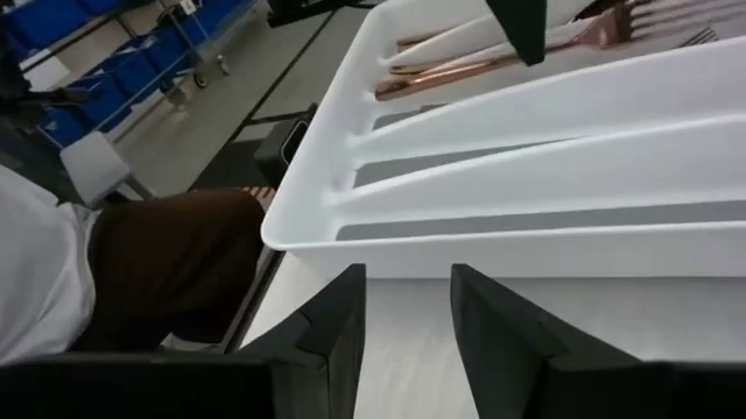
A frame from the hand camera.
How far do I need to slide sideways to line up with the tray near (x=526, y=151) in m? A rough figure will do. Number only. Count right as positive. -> 0.07
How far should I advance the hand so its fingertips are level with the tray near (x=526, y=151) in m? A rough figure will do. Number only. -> 0.09
